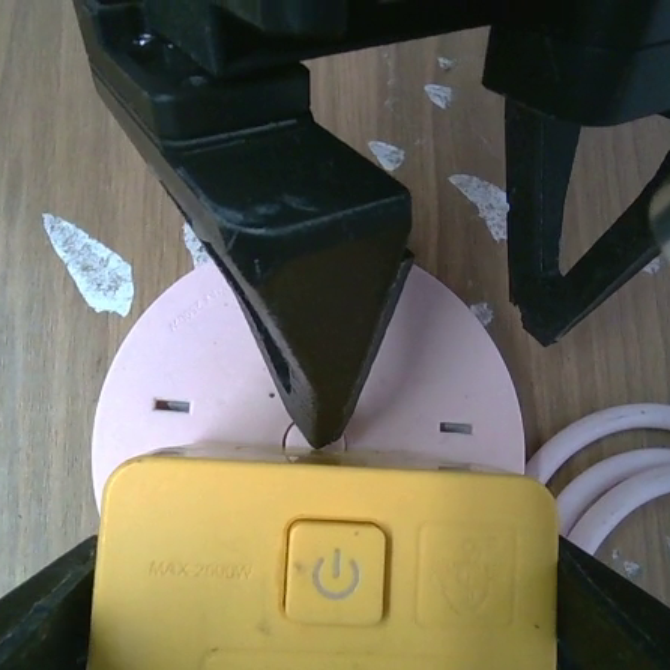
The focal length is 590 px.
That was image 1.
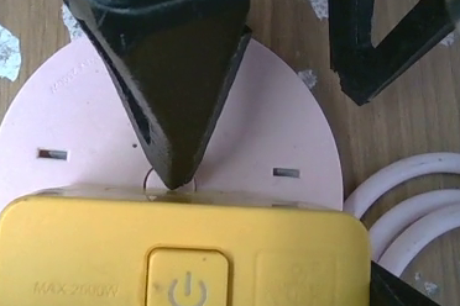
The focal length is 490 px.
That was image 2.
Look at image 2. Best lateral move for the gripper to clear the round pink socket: right.
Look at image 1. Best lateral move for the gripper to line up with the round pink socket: left.
